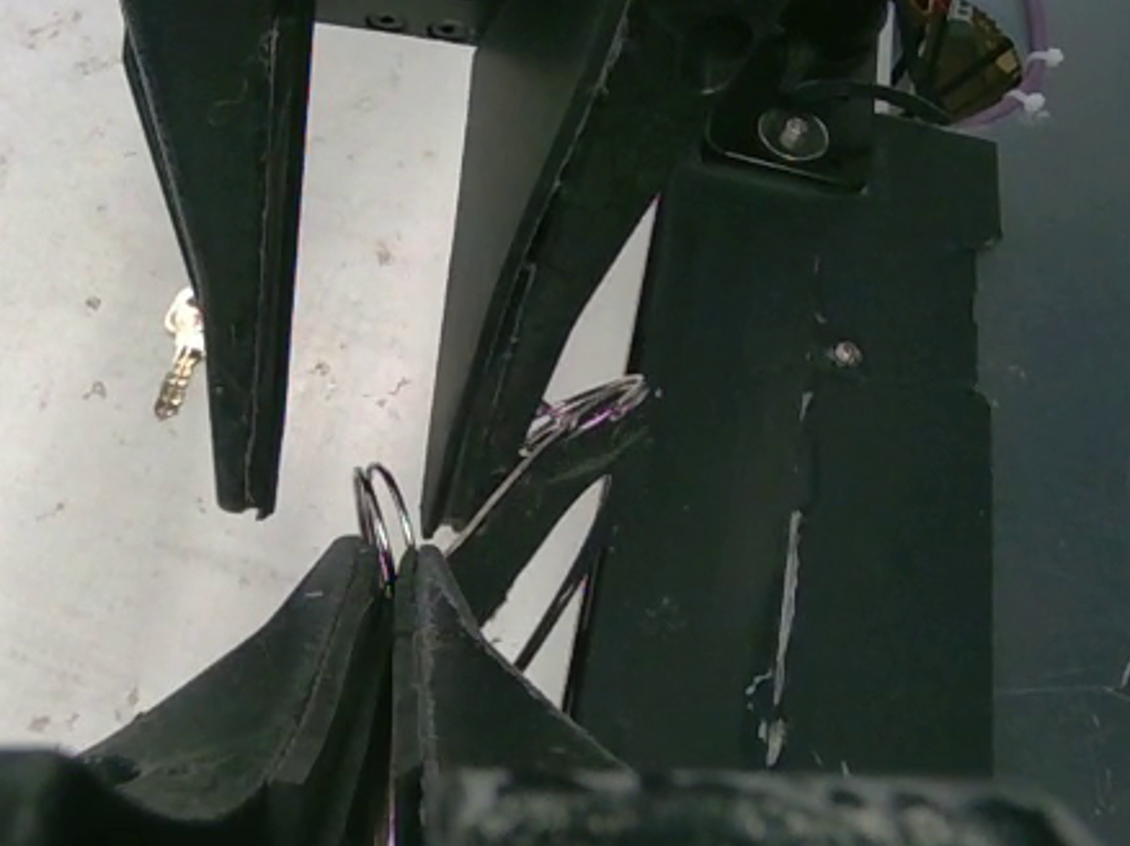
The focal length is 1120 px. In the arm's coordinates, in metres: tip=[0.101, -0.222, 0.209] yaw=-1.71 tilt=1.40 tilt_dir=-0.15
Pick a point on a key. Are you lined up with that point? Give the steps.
Key: at (174, 383)
Where the gripper would land if it went straight down: (343, 834)
Error right in the picture ≈ -0.066 m
Error up in the picture ≈ 0.146 m
Picture right, in the arm's axes = (cos(yaw), sin(yaw)) = (cos(-1.71), sin(-1.71)) = (-0.139, -0.990)
Picture up, in the arm's axes = (-sin(yaw), cos(yaw)) = (0.990, -0.139)
Move = error right × picture right + error up × picture up = -0.066 × (-0.139, -0.990) + 0.146 × (0.990, -0.139) = (0.154, 0.045) m
New position = tip + move = (0.101, -0.222) + (0.154, 0.045) = (0.255, -0.177) m
Length of the move = √(0.154² + 0.045²) = 0.160 m
Lined up (within 0.02 m)? 0.160 ≥ 0.02, so no
